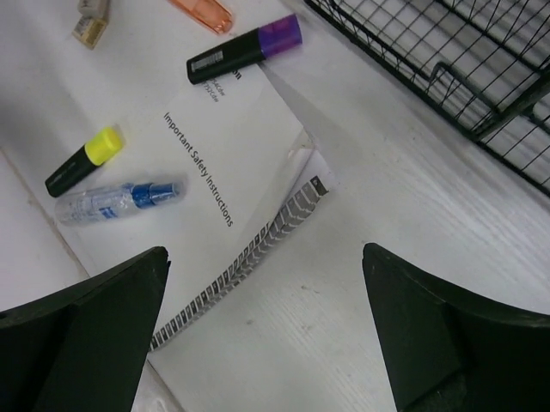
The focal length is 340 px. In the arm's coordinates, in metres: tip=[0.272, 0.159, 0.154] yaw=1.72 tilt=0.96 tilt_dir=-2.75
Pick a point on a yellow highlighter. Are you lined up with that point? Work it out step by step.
Yellow highlighter: at (106, 145)
Going straight down, the gripper lands at: (325, 238)
Error right in the picture ≈ -0.213 m
Error up in the picture ≈ 0.092 m
Picture right, in the arm's axes = (cos(yaw), sin(yaw)) = (cos(1.72), sin(1.72)) = (-0.149, 0.989)
Picture up, in the arm's axes = (-sin(yaw), cos(yaw)) = (-0.989, -0.149)
Move = error right × picture right + error up × picture up = -0.213 × (-0.149, 0.989) + 0.092 × (-0.989, -0.149) = (-0.059, -0.224) m
New position = tip + move = (0.272, 0.159) + (-0.059, -0.224) = (0.213, -0.065) m
Distance to move = √((-0.059)² + (-0.224)²) = 0.232 m
Lined up (within 0.02 m)? 0.232 ≥ 0.02, so no
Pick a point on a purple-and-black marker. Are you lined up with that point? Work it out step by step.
Purple-and-black marker: at (268, 40)
Going straight down, the gripper lands at: (325, 238)
Error right in the picture ≈ -0.037 m
Error up in the picture ≈ 0.158 m
Picture right, in the arm's axes = (cos(yaw), sin(yaw)) = (cos(1.72), sin(1.72)) = (-0.149, 0.989)
Picture up, in the arm's axes = (-sin(yaw), cos(yaw)) = (-0.989, -0.149)
Move = error right × picture right + error up × picture up = -0.037 × (-0.149, 0.989) + 0.158 × (-0.989, -0.149) = (-0.151, -0.060) m
New position = tip + move = (0.272, 0.159) + (-0.151, -0.060) = (0.121, 0.099) m
Distance to move = √((-0.151)² + (-0.060)²) = 0.162 m
Lined up (within 0.02 m)? 0.162 ≥ 0.02, so no
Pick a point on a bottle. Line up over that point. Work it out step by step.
Bottle: at (104, 203)
Going straight down, the gripper lands at: (325, 238)
Error right in the picture ≈ -0.196 m
Error up in the picture ≈ 0.033 m
Picture right, in the arm's axes = (cos(yaw), sin(yaw)) = (cos(1.72), sin(1.72)) = (-0.149, 0.989)
Picture up, in the arm's axes = (-sin(yaw), cos(yaw)) = (-0.989, -0.149)
Move = error right × picture right + error up × picture up = -0.196 × (-0.149, 0.989) + 0.033 × (-0.989, -0.149) = (-0.003, -0.199) m
New position = tip + move = (0.272, 0.159) + (-0.003, -0.199) = (0.269, -0.040) m
Distance to move = √((-0.003)² + (-0.199)²) = 0.199 m
Lined up before moving (within 0.02 m)? 0.199 ≥ 0.02, so no
